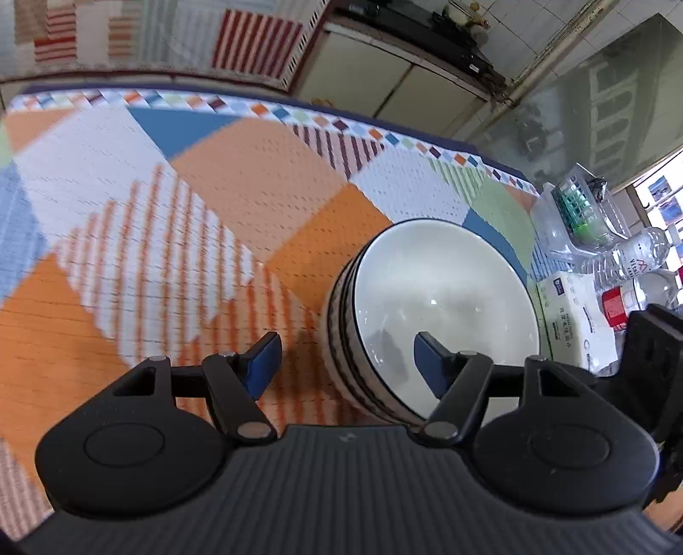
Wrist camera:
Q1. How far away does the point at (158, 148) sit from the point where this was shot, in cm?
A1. 22.5 centimeters, roughly.

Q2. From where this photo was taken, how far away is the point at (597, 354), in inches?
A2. It's roughly 11.5 inches from the lens.

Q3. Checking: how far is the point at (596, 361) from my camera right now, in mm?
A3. That's 289 millimeters.

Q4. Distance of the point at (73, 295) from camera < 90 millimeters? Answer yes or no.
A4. no

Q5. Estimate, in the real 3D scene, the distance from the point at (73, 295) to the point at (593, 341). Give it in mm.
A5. Just about 516 millimeters.

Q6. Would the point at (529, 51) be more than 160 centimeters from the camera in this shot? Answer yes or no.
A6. no

